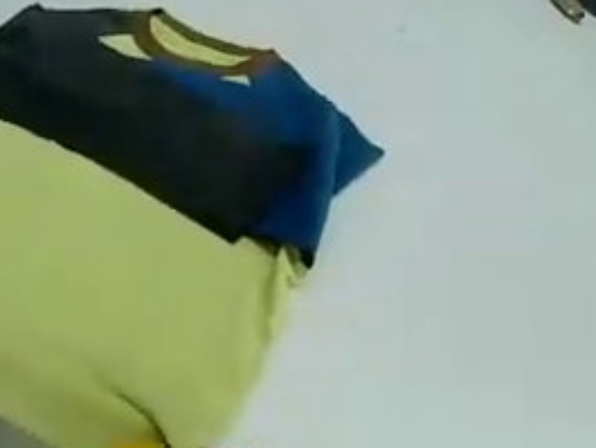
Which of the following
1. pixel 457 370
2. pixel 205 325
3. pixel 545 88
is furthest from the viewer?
pixel 545 88

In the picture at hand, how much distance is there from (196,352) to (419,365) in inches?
5.31

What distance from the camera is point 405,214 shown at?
1.126ft

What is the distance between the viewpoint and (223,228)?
0.960 feet

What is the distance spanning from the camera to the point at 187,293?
0.263 m

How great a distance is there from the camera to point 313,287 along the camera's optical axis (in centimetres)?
28.9

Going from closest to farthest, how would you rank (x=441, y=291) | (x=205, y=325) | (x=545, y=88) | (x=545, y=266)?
(x=205, y=325)
(x=441, y=291)
(x=545, y=266)
(x=545, y=88)

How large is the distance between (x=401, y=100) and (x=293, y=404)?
0.292m

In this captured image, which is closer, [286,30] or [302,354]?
[302,354]

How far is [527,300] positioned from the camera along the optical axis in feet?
1.083

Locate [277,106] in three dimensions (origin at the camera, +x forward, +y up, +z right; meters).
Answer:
(0.366, 0.091, -0.013)

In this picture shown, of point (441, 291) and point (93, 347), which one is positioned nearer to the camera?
point (93, 347)

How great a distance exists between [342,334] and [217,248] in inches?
3.61

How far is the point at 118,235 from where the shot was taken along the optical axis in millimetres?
271

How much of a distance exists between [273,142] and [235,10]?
204mm

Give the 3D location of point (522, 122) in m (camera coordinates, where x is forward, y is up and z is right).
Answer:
(0.468, 0.106, 0.250)

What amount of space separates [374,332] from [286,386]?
0.066 meters

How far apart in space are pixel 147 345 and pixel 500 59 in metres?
0.533

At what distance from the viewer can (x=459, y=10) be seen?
60.2 cm

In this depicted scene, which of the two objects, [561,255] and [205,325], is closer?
[205,325]

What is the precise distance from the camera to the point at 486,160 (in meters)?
0.408

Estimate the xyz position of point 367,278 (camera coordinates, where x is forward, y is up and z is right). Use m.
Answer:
(0.303, -0.034, 0.046)

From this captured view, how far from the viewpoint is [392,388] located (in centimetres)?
26.4
